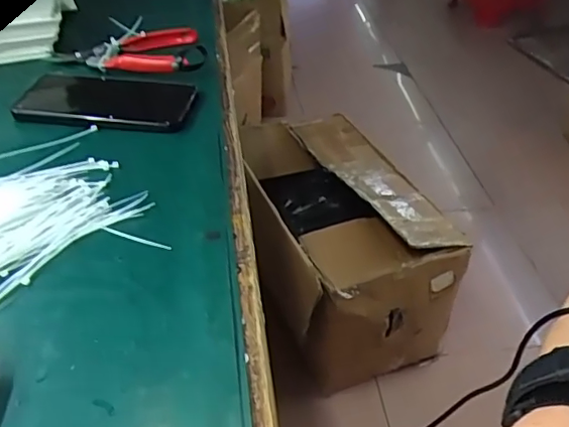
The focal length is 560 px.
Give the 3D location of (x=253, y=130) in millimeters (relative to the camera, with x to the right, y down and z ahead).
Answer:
(-70, -189, 1279)

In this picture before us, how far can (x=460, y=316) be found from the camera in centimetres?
175.2

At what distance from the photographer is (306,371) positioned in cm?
110.1

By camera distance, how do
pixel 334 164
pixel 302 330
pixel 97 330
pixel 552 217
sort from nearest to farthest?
pixel 97 330, pixel 302 330, pixel 334 164, pixel 552 217

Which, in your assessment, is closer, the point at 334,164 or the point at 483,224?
the point at 334,164

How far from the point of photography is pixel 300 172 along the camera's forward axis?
1354mm

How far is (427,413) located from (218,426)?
0.988 m

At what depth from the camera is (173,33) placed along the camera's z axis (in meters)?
0.620

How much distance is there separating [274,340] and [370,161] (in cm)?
46.2

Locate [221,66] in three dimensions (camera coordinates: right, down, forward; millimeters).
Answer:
(-66, -153, 584)

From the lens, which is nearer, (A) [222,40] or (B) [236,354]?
(B) [236,354]

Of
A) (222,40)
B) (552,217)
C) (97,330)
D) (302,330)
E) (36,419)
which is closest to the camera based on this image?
(36,419)

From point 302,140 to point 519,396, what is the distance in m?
1.088

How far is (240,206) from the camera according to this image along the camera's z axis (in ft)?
1.360

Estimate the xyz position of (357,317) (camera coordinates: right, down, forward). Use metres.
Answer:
(0.130, 0.186, 1.001)

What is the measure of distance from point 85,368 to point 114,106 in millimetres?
359

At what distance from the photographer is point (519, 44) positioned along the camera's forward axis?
2.584 metres

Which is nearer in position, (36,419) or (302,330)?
(36,419)

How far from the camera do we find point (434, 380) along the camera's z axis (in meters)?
1.190

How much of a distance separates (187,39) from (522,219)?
146.4 cm

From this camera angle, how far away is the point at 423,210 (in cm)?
113.6

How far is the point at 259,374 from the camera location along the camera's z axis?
307mm

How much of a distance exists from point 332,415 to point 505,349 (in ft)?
1.367
